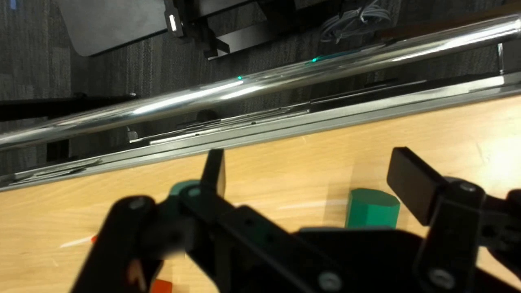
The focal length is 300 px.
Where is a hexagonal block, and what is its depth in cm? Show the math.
Pixel: (373, 209)
Endpoints: (347, 207), (398, 212)
Apparent span = √((398 - 347)² + (212 - 207)²) = 51 px
Physical span ≈ 3.9 cm
Depth = focal length × physical span / apparent span = 300 × 3.9 / 51 = 22.9 cm
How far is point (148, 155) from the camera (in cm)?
30.7
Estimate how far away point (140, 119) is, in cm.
29.5
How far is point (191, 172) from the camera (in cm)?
29.3
